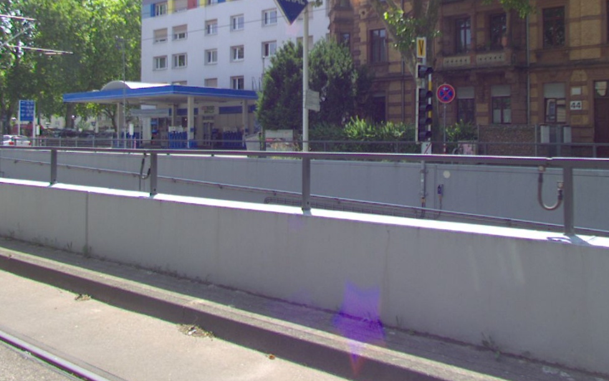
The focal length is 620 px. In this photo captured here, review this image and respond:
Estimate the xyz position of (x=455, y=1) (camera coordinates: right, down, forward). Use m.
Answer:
(7.87, -9.55, 31.79)

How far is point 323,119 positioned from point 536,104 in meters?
10.7

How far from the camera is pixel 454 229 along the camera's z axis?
499 inches

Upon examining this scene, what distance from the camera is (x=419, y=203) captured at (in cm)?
1313

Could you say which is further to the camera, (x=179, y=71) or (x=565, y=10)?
(x=179, y=71)

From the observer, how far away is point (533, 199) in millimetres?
11622

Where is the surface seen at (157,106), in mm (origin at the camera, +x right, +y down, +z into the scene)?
(-15327, -8441, 63675)

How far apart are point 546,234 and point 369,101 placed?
904 inches

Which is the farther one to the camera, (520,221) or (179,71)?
(179,71)

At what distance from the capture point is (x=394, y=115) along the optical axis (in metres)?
36.1

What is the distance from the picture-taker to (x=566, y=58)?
98.1 feet

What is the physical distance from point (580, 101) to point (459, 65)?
19.7 ft

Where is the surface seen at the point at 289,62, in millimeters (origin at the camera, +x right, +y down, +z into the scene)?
(-825, -6773, 33334)

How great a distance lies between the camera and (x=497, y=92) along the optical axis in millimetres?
32224

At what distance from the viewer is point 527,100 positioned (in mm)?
31248

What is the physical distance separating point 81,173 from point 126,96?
29565 millimetres

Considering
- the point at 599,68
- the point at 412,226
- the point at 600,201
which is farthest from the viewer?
the point at 599,68

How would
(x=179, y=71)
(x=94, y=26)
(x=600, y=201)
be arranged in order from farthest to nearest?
(x=94, y=26), (x=179, y=71), (x=600, y=201)

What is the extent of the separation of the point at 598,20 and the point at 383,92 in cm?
1222

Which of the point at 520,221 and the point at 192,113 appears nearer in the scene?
the point at 520,221

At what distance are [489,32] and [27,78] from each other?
2192 inches

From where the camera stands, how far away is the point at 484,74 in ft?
106

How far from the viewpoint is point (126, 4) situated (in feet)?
235
